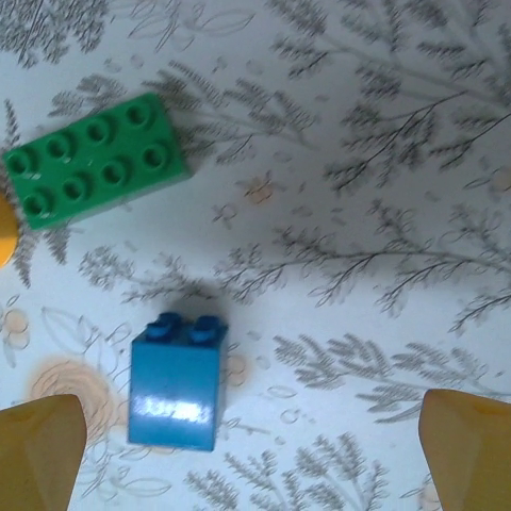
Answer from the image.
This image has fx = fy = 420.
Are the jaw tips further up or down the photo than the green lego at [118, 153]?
down
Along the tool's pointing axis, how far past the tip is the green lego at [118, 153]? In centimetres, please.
8.4 centimetres
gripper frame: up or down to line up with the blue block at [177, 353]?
down
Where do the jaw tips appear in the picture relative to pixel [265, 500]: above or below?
above
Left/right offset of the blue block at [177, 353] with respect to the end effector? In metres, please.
left: 0.026 metres
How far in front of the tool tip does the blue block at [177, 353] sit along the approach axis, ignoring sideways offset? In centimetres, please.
4.9 centimetres
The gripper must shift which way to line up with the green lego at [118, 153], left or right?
left
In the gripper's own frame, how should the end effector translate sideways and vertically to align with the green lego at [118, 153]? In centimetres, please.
left: 4.8 centimetres, then up: 4.1 centimetres
